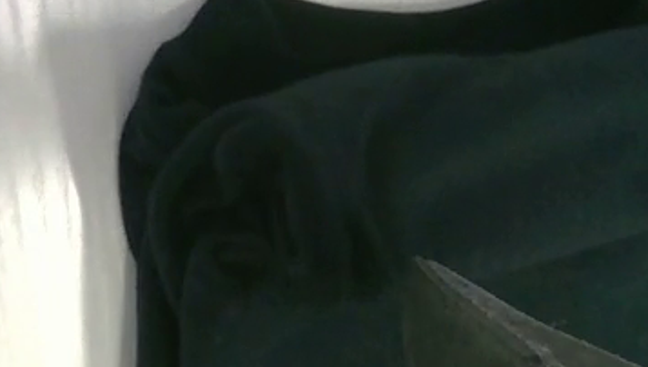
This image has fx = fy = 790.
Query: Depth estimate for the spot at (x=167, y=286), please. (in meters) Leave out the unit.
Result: 0.19
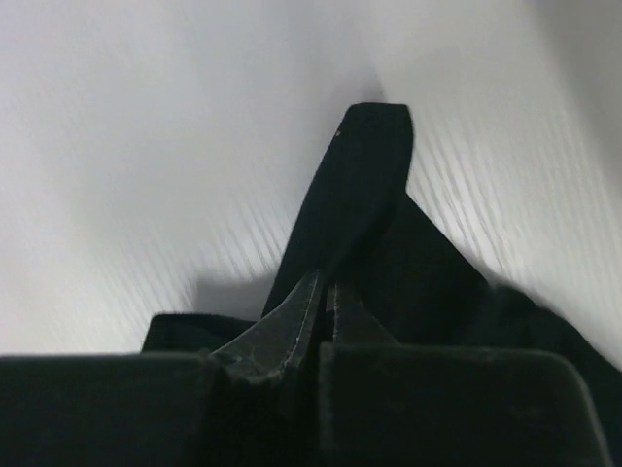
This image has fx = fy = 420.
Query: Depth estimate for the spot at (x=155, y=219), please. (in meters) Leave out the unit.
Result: 0.19
